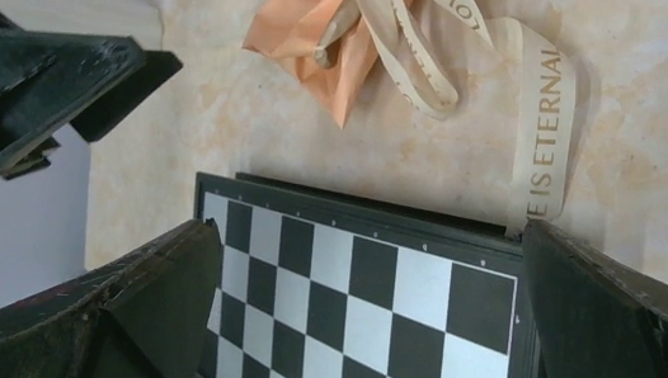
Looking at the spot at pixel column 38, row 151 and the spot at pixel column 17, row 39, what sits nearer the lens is the spot at pixel column 17, row 39.
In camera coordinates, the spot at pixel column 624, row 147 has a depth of 23.7 cm.
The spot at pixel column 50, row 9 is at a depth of 53.8 cm.
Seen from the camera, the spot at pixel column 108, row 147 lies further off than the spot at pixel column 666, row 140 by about 50.6 cm.
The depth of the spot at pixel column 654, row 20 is 22.5 cm.
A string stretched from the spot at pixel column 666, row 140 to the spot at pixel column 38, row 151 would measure 30.1 cm.
